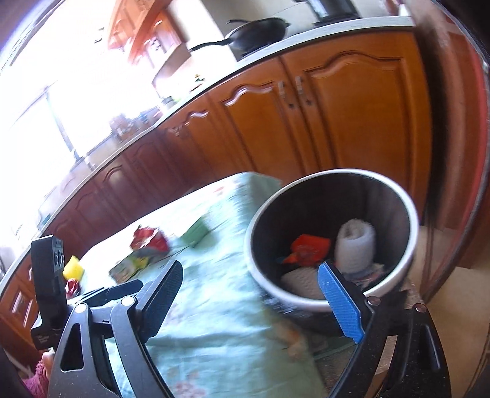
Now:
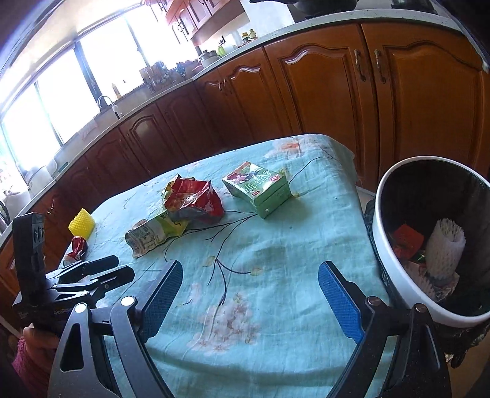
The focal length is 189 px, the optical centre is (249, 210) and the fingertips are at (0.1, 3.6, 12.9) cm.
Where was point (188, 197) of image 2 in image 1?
[144, 240]
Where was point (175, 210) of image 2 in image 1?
[137, 250]
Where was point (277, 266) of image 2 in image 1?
[195, 277]
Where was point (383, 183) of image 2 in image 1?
[266, 207]
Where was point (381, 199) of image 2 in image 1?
[260, 221]
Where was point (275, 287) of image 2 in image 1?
[193, 290]
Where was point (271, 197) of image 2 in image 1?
[193, 234]
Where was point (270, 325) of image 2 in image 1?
[188, 312]
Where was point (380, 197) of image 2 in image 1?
[257, 220]
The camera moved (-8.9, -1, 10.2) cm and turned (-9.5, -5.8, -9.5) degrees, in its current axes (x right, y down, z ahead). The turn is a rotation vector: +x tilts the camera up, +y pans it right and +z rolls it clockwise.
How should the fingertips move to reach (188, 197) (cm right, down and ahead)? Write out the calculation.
In image 1: (144, 240)
Lens distortion: too large to triangulate
Estimated depth ≈ 23.6 cm
Right of the camera ≈ -7.9 cm
Down from the camera ≈ -1.7 cm
From the fingertips = (right, down, depth) − fingertips = (-7.9, -1.7, 23.6) − (0.1, 3.6, 12.9) = (-8.0, -5.3, 10.7) cm
Between the fingers? no
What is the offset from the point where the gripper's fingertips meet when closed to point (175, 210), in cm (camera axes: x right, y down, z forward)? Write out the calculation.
In image 1: (137, 250)
Lens distortion: too large to triangulate
Estimated depth ≈ 21.7 cm
Right of the camera ≈ -8.9 cm
Down from the camera ≈ 0.0 cm
From the fingertips = (right, down, depth) − fingertips = (-8.9, 0.0, 21.7) − (0.1, 3.6, 12.9) = (-9.0, -3.6, 8.8) cm
Between the fingers? no
